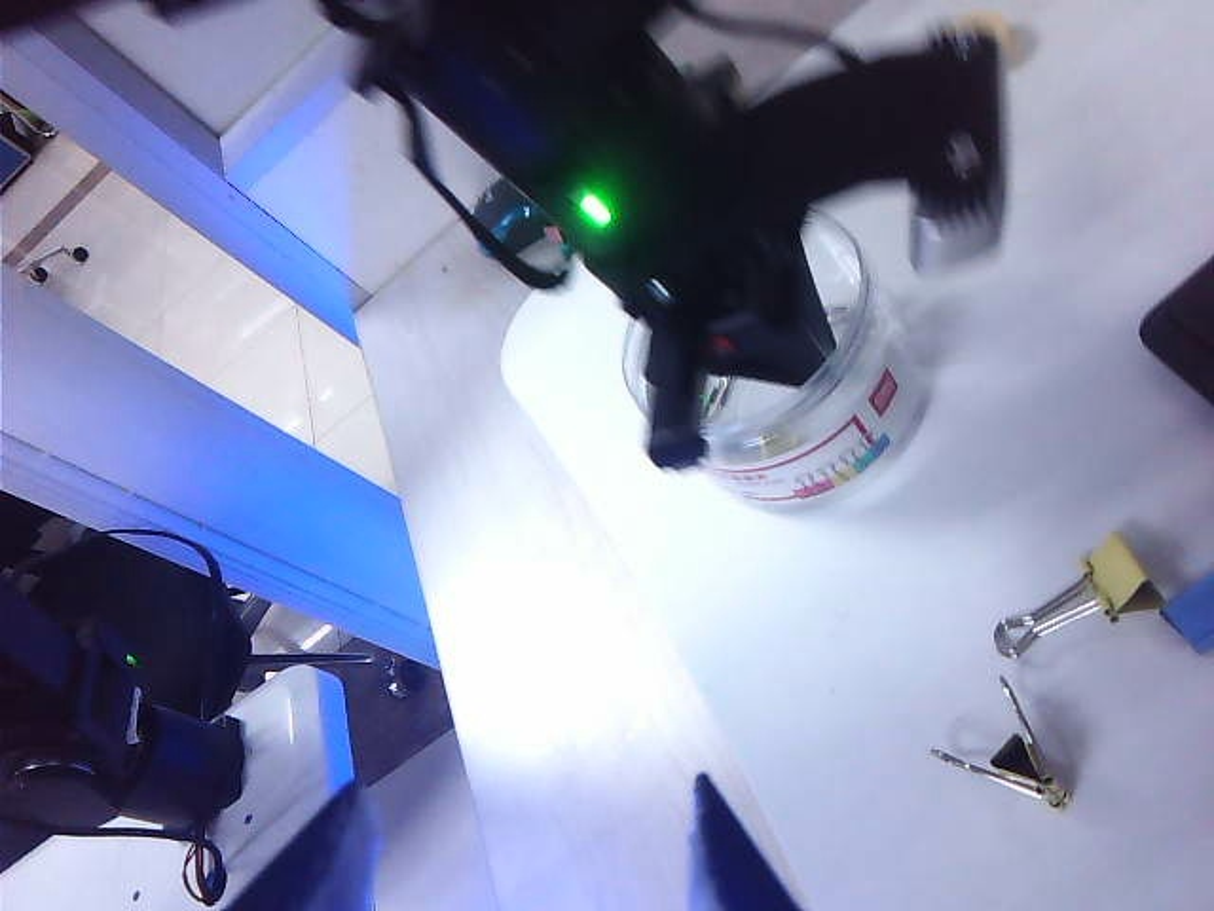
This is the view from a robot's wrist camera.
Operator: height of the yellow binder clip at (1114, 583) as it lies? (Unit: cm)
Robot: 1.8 cm
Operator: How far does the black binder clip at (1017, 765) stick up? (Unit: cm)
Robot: 2.4 cm
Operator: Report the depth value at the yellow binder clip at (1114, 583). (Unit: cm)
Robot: 25.4 cm
